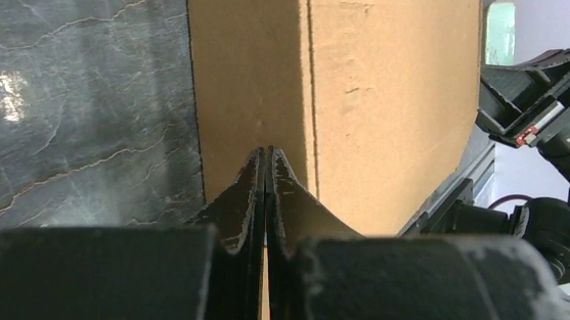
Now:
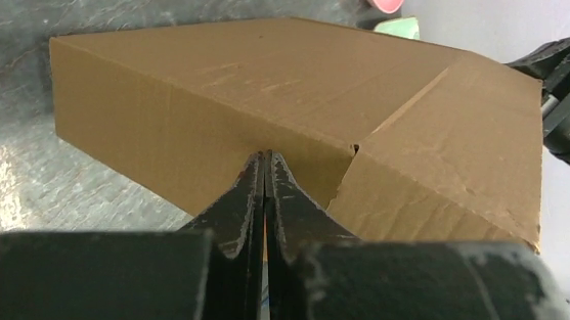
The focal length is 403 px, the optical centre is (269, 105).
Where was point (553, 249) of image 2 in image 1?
out of view
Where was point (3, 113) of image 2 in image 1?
[164, 48]
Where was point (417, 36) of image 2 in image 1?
[513, 24]
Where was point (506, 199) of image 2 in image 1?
out of view
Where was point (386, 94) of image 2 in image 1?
out of view
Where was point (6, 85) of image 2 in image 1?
[170, 7]
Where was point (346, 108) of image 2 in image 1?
out of view
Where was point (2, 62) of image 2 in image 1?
out of view
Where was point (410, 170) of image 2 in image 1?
out of view
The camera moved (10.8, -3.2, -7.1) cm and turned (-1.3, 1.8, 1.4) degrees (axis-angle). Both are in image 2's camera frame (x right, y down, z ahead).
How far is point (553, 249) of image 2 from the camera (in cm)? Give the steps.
Same point in image 1: out of view, so can't triangulate
Estimated depth ≈ 71.3 cm
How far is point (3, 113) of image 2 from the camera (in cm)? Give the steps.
Same point in image 1: (164, 48)
Lens distortion: small
Without the rotation = (164, 48) rotated by (1.3, -1.8, -1.4) degrees = (148, 41)
Parallax in x = 148 - 3 = 145 px
Pixels from centre = 148 - 269 = -121 px
Depth = (focal length · move right - pixels from centre · move ahead) / parallax = (403 · 10.8 - (-121) · (-7.1)) / 145 = (4352.4 - 859.1) / 145 = 3493.3 / 145 = 24.1 cm
